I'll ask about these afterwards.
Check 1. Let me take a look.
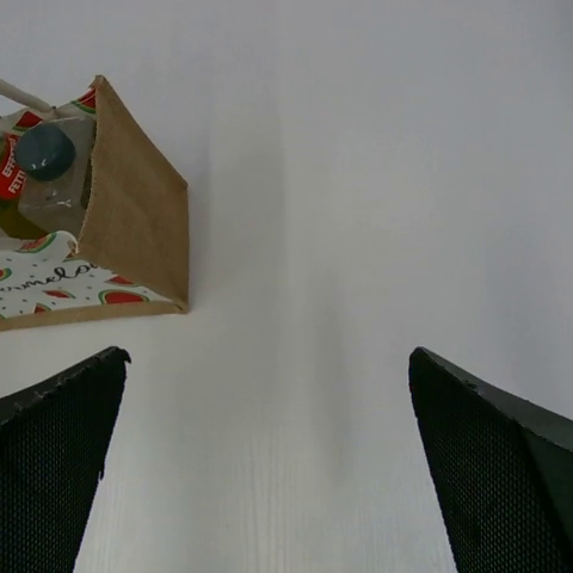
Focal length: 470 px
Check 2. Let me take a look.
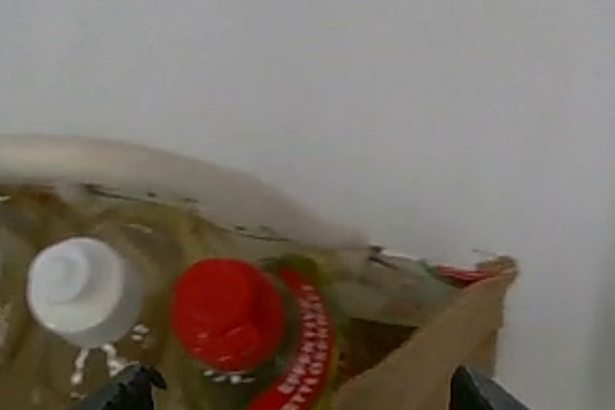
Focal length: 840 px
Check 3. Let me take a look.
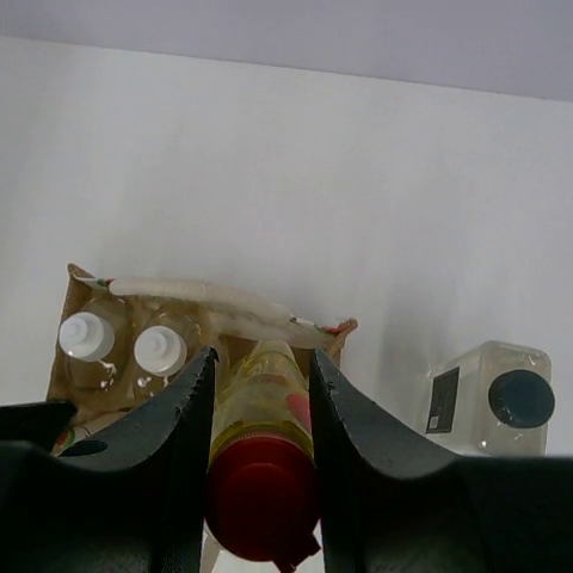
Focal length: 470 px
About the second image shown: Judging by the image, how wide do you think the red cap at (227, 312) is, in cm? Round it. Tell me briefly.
3 cm, roughly.

